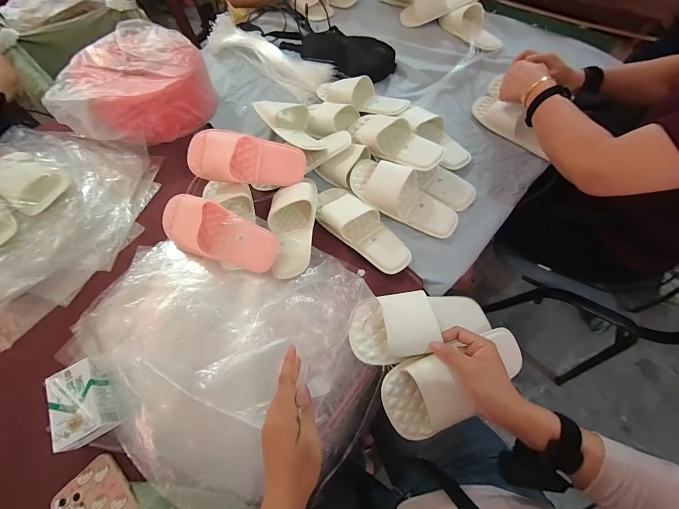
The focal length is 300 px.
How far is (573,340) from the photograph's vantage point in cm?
106.4

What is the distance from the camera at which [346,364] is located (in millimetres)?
469

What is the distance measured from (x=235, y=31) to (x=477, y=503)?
112.8cm

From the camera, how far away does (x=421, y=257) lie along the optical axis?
0.575 metres

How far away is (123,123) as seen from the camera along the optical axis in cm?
63.0

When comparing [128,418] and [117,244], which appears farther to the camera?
[117,244]

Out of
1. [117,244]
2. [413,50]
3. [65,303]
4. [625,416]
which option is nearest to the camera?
[65,303]

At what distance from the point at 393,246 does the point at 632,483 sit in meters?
0.413

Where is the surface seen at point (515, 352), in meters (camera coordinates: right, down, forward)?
(0.265, 0.147, 0.449)

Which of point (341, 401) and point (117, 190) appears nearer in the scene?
point (341, 401)

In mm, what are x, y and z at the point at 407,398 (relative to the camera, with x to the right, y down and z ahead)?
(89, 188, 390)

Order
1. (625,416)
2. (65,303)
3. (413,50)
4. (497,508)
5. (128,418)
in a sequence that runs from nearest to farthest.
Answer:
(497,508) < (128,418) < (65,303) < (413,50) < (625,416)

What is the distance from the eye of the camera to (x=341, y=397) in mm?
454

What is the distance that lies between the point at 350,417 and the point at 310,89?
0.729 meters

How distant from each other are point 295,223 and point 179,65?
1.464 feet

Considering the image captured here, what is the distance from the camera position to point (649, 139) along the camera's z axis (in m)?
0.398

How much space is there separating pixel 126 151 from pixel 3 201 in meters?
0.240

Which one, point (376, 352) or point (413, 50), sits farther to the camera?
point (413, 50)

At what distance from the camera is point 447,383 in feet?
1.214

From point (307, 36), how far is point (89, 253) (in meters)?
0.764

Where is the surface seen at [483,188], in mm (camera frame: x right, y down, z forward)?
(301, -138, 621)

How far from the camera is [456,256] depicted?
0.576 m

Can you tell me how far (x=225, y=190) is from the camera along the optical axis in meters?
0.607
